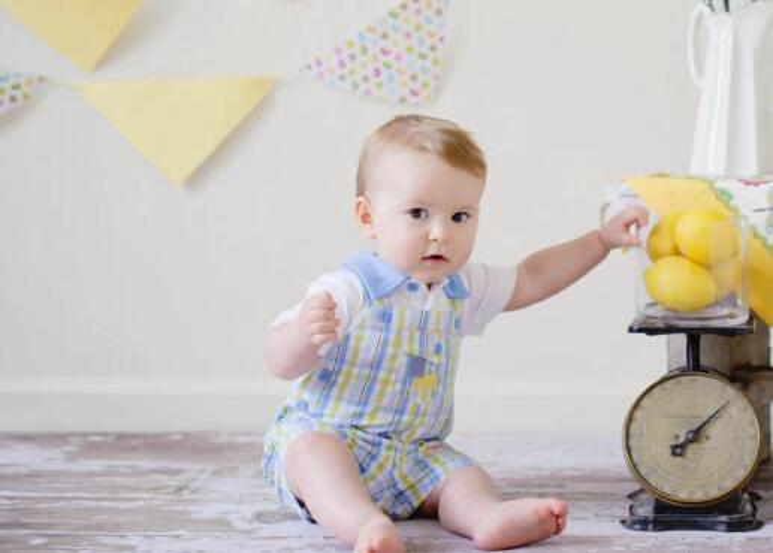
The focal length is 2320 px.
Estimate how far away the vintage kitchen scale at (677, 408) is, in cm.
234.4
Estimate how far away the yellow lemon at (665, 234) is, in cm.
237.8
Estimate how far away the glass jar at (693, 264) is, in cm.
234.5
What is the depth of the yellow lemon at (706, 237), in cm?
233.2
